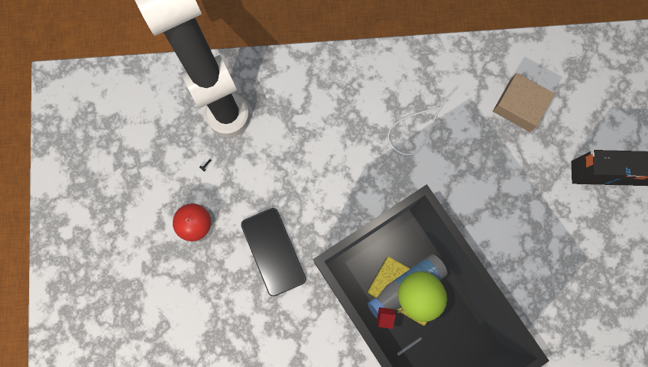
Camera distance of the phone near 273,251?
A) 881 cm
B) 103 cm
C) 211 cm
D) 431 cm
-> B
Estimate depth: the cube near 386,317.
A) 92 cm
B) 129 cm
C) 254 cm
D) 181 cm
-> A
More than 40 cm between the camera and the spot at pixel 345,277?
A) No
B) Yes
-> B
Determine whether the spot at pixel 349,264 or the spot at pixel 493,294 is closer to the camera.
A) the spot at pixel 349,264
B) the spot at pixel 493,294
-> B
